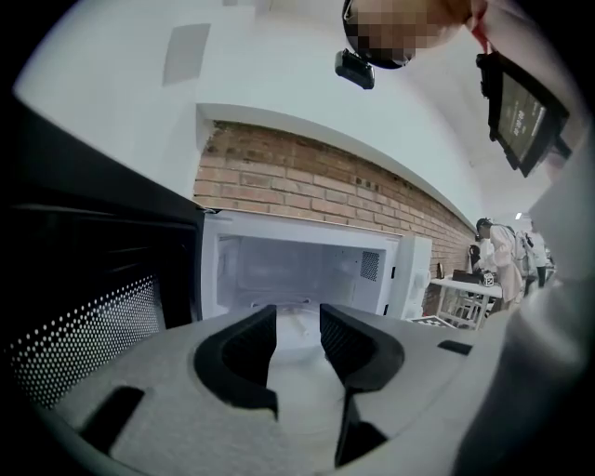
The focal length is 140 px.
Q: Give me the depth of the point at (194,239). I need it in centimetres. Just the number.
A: 12.1
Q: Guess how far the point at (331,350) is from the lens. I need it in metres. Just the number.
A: 0.089
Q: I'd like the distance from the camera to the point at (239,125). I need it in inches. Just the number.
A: 19.0
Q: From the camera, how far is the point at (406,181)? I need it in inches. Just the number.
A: 31.1
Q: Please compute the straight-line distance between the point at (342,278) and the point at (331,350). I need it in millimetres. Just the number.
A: 282
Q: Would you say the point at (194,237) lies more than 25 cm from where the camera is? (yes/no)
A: no
